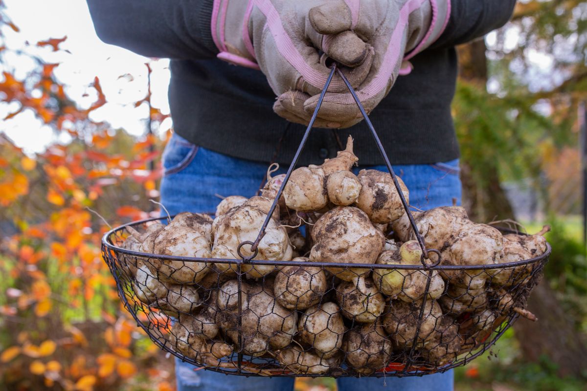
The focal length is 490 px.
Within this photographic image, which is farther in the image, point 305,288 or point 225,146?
point 225,146

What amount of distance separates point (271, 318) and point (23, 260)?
8.50 ft

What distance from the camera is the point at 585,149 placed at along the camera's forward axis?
4.29 m

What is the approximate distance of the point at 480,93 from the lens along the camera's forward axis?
7.80 ft

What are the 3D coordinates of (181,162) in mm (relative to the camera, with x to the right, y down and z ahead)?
(-323, -95, 1401)

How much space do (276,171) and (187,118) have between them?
0.31m

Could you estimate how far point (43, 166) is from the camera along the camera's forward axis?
8.34 ft

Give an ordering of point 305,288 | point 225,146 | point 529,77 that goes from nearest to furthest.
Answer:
point 305,288, point 225,146, point 529,77

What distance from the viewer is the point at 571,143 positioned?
109 inches

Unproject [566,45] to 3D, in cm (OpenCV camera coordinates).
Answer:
(169, -93, 301)

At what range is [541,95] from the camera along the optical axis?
9.57ft

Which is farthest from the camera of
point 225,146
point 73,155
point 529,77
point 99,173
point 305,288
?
point 529,77

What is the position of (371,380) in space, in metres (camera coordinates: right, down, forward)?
(0.20, 0.47, 1.23)

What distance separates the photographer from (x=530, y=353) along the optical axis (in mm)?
3273

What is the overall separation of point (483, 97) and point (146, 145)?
1.63 meters

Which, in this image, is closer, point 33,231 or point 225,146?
point 225,146

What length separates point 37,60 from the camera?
2156 mm

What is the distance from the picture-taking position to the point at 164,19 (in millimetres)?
1147

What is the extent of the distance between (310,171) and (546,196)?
88.7 inches

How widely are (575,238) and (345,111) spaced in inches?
156

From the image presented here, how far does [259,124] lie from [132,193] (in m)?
2.10

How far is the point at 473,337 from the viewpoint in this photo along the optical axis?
3.18 feet

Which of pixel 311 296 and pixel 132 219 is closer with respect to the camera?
pixel 311 296
